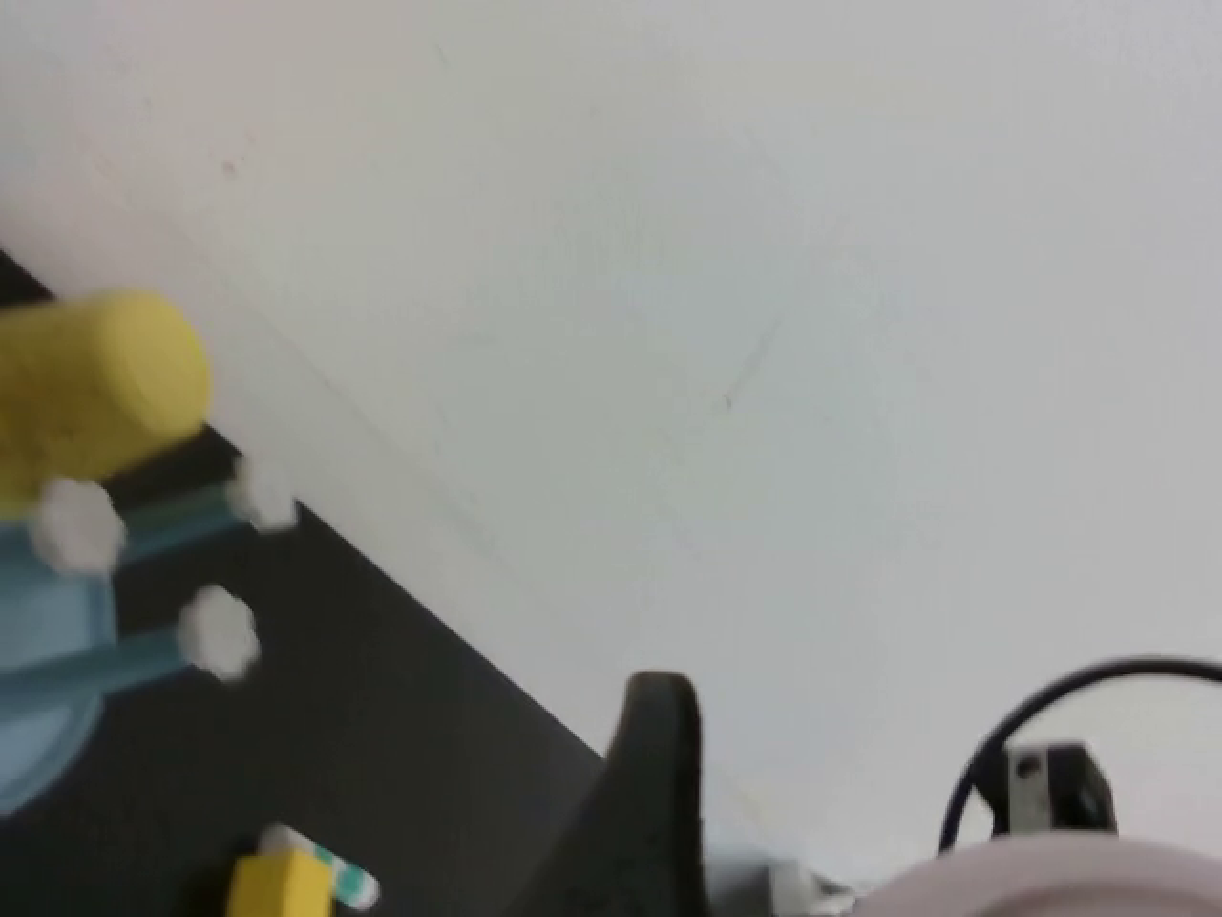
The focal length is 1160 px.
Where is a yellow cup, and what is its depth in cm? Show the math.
Position in the image: (88, 390)
Endpoints: (105, 293), (105, 478)
Apparent size = 478 - 293 = 185 px
True size ≈ 6.8 cm
Distance = focal length · true size / apparent size = 1160 · 6.8 / 185 = 42.6 cm
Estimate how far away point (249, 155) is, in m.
0.517
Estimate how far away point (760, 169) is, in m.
0.519
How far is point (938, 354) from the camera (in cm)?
60.5
